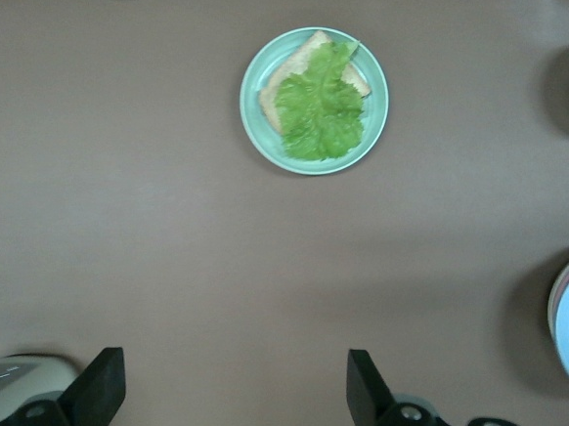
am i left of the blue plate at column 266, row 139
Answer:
yes
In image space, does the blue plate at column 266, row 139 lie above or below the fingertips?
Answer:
In the image, the blue plate at column 266, row 139 is above the fingertips.
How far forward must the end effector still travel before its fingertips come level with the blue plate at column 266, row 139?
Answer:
14.5 inches in the pointing direction.
